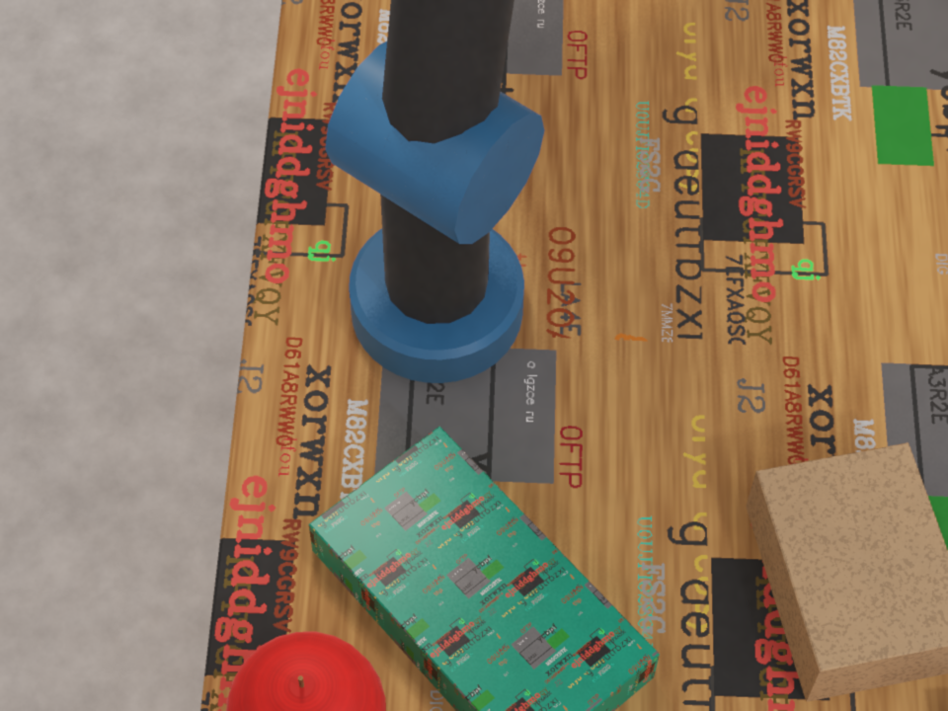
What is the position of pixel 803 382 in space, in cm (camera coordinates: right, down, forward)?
(19.3, 1.6, 115.3)

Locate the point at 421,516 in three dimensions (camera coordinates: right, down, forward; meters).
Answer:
(-0.029, 0.088, 1.067)

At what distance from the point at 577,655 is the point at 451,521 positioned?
0.10m

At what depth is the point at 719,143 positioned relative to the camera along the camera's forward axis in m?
1.24

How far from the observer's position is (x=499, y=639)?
1.03 m

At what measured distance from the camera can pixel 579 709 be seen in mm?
1012

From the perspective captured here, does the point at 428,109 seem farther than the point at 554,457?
No

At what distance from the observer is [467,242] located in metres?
1.02

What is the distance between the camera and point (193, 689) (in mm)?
2004

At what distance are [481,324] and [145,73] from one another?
1.38 m

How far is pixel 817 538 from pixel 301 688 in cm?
28.8

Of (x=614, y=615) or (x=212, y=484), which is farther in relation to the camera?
(x=212, y=484)

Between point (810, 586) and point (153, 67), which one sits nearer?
point (810, 586)

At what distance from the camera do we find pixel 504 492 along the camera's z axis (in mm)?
1114

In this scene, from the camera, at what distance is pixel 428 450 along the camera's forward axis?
1.09 meters

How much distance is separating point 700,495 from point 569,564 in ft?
0.34

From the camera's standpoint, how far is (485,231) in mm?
1038
